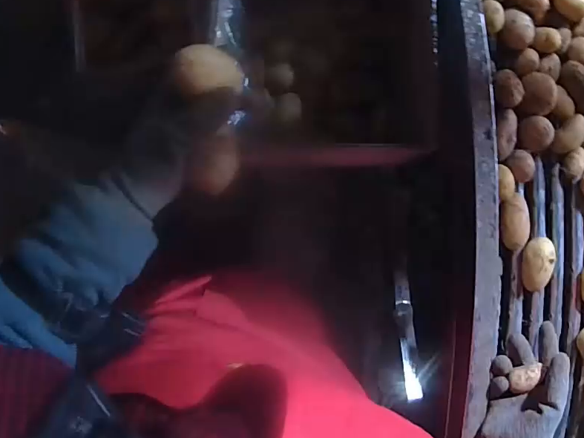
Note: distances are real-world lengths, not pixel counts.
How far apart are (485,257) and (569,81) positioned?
0.787 feet

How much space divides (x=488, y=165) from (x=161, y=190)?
310 mm

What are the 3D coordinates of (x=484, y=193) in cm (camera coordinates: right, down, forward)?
(18.9, -2.2, 42.4)

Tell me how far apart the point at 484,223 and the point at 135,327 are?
13.33 inches

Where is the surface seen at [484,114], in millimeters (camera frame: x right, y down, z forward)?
(196, -102, 427)

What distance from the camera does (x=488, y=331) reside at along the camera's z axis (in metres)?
0.43

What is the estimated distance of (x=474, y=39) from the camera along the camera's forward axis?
16.87 inches

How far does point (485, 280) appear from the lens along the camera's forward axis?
1.390 ft

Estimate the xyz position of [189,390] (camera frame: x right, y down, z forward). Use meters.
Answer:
(-0.071, 0.122, 0.301)

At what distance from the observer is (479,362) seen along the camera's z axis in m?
0.42

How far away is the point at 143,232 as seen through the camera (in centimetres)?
36.7

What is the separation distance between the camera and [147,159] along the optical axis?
0.35m

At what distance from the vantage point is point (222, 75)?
1.112ft

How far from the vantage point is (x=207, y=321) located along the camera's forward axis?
1.424 feet

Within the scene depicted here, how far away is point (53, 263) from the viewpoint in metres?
0.30
